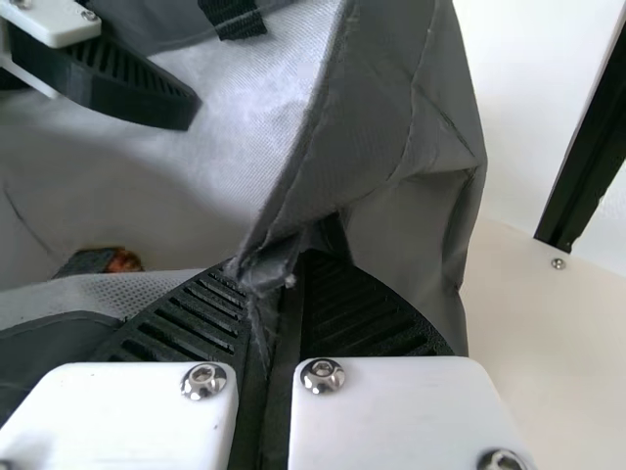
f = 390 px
### For this image, is point <383, 407> less than 10 cm away from the camera?
yes

### More than 16 cm between the camera and point <600, 312>?
yes

### What is the true 3D distance from point <534, 164> to point <571, 171>? A rough figure will do. Reply in plain English.
The distance of point <534, 164> from point <571, 171> is about 3 cm.

### What is the depth value of point <201, 371>? A rough figure will do. Reply in plain English.
The depth of point <201, 371> is 7 cm.

### Could you work out the distance between point <573, 350> and point <600, 312>? A rough figure will do. Reply in plain English.
Measured point to point, point <573, 350> and point <600, 312> are 5 cm apart.

### Work out how far point <571, 332> is from the camera's viewpoint. A rough figure will do. Reply in plain English.
The distance from the camera to point <571, 332> is 38 cm.

### Please report the distance between the lens and point <573, 350>. A rough figure will do. Reply in plain English.
Relative to the camera, point <573, 350> sits at a depth of 37 cm.

